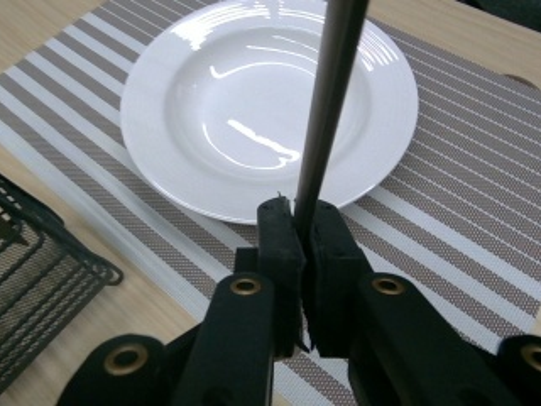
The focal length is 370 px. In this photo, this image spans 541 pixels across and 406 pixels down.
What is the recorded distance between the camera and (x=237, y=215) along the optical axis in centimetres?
22.0

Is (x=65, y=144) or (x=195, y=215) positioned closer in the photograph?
(x=195, y=215)

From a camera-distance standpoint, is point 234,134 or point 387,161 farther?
point 234,134

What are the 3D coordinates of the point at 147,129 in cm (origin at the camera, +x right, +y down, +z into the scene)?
(-8.6, -5.2, 25.6)

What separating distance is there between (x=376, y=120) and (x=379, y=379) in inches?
8.52

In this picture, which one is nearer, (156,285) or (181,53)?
(156,285)

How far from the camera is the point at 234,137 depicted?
10.98 inches

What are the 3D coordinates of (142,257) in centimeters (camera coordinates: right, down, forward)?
(-8.7, 3.7, 24.7)

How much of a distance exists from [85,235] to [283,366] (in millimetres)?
161

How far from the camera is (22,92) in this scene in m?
0.320

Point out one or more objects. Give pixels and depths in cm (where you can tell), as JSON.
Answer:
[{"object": "striped placemat", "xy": [477, 170], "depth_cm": 26.8}, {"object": "metal fork", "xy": [332, 83]}, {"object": "white plate", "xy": [242, 109], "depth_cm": 29.1}]

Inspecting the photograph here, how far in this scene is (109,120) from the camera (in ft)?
0.987

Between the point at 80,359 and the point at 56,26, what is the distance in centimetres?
31.9

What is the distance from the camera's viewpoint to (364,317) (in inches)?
2.59

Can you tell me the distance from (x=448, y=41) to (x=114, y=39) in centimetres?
30.8

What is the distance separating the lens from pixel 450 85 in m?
0.304

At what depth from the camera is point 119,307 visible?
0.766ft

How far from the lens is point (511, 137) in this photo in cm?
27.9
